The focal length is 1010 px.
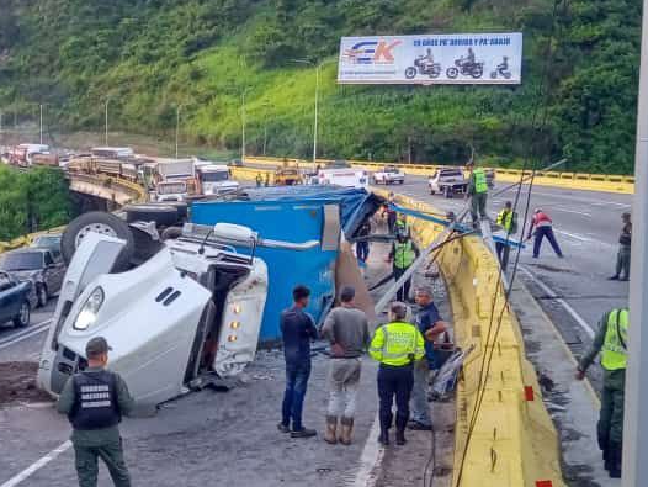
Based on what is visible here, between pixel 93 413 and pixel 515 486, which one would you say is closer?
pixel 515 486

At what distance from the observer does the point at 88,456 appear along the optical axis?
8.01m

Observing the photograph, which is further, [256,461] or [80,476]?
[256,461]

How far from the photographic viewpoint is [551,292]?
20.9 metres

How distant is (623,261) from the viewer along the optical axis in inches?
858

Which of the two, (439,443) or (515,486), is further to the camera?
(439,443)

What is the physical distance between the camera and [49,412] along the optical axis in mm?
12101

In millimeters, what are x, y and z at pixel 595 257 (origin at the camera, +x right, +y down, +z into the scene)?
(6805, 330, 26424)

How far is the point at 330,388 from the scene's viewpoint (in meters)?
10.8

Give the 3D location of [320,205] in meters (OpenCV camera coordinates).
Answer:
(-0.06, -0.59, 15.64)

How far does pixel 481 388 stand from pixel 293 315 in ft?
9.81

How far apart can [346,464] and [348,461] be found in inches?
3.5

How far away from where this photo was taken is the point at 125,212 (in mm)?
16332

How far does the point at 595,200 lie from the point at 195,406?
3628 centimetres

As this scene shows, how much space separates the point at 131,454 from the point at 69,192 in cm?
4976

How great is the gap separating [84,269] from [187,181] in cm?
2901

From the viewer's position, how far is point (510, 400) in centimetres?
877

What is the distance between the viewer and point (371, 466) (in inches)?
395

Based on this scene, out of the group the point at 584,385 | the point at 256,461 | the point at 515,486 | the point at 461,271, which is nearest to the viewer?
the point at 515,486

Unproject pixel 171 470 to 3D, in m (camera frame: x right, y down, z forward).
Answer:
(-1.52, 2.26, 9.96)

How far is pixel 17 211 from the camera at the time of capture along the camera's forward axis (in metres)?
56.6

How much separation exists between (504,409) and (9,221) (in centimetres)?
5092

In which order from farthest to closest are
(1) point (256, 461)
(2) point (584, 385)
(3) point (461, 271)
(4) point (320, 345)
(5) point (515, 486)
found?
(3) point (461, 271) → (4) point (320, 345) → (2) point (584, 385) → (1) point (256, 461) → (5) point (515, 486)
